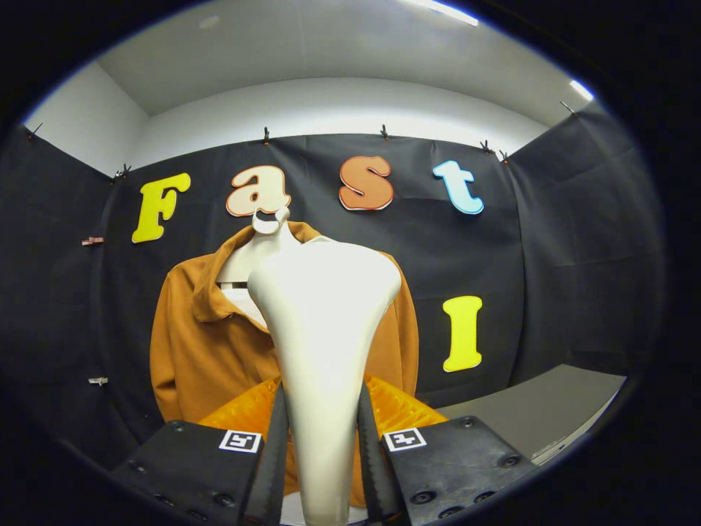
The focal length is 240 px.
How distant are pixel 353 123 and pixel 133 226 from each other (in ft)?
3.514

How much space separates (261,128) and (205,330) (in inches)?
40.71

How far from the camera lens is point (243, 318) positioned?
27.3 cm

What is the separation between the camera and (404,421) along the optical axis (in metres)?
0.078

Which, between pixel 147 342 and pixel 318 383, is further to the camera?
pixel 147 342

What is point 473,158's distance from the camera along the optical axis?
3.145 feet

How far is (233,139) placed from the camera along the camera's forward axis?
84.0 cm

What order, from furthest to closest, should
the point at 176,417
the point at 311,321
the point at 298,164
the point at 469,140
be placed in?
the point at 469,140 → the point at 298,164 → the point at 176,417 → the point at 311,321

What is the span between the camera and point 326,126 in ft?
3.024

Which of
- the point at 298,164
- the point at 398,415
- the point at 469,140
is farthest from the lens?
the point at 469,140

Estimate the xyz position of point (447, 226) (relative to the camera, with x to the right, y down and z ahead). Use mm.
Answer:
(366, -160, 840)

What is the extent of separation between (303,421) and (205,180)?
90.6 centimetres

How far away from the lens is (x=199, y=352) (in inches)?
10.24

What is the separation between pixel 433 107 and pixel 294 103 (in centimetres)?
84.6

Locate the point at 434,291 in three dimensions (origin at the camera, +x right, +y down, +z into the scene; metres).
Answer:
(0.293, 0.111, 0.792)

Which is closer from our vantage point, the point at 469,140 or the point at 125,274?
the point at 125,274

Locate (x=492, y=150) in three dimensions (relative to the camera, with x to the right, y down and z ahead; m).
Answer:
(0.818, -0.727, 1.021)

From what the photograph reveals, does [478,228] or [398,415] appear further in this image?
[478,228]

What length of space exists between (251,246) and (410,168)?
2.551 ft

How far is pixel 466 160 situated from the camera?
94.2 cm

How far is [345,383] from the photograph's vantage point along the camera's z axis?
0.103 meters

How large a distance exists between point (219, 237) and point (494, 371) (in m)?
1.203

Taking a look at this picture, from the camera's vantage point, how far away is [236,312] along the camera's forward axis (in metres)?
0.270
